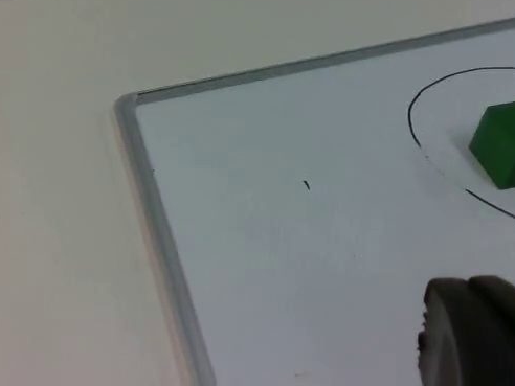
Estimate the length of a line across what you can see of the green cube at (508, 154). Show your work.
Real size ≈ 6.8 cm
Edges: (508, 104), (508, 187)
Size in the image = 187 - 104 = 83 px
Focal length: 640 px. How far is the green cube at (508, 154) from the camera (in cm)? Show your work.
Depth = focal length * real size / size in the image = 640 * 6.8 / 83 = 52.4 cm
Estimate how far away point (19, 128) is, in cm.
57.9
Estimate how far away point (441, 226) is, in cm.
50.6
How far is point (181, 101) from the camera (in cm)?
60.1
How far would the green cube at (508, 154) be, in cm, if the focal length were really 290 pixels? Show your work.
Depth = focal length * real size / size in the image = 290 * 6.8 / 83 = 23.8 cm
